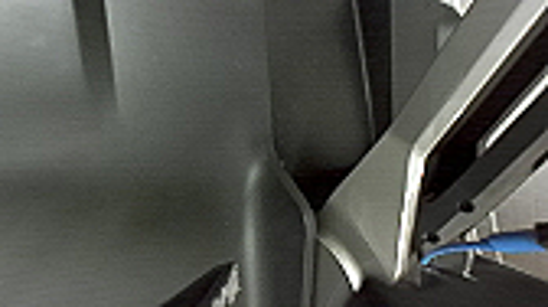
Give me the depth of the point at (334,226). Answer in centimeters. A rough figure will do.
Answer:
About 23 cm.
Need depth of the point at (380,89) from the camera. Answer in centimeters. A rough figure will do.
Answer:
About 37 cm.
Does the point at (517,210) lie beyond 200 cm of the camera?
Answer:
No.
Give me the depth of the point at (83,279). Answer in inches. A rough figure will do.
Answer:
About 7 in.
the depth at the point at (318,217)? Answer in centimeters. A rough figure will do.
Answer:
About 25 cm.
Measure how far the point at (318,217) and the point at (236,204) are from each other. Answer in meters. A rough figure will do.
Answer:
About 0.07 m.
